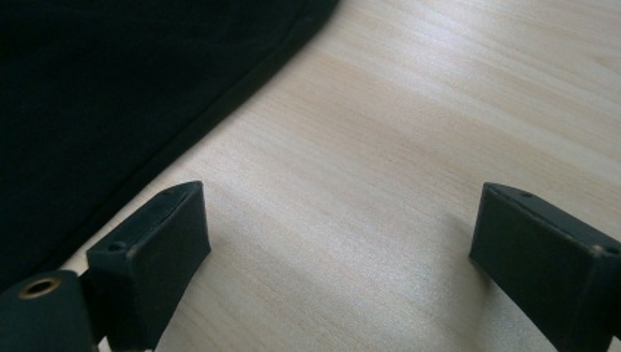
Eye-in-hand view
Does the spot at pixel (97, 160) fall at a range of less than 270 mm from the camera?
yes
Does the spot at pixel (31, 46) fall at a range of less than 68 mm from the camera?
no
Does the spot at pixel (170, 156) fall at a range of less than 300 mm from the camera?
yes
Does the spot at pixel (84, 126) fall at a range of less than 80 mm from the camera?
no
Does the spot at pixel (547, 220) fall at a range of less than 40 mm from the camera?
no
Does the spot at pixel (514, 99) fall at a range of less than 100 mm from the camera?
no
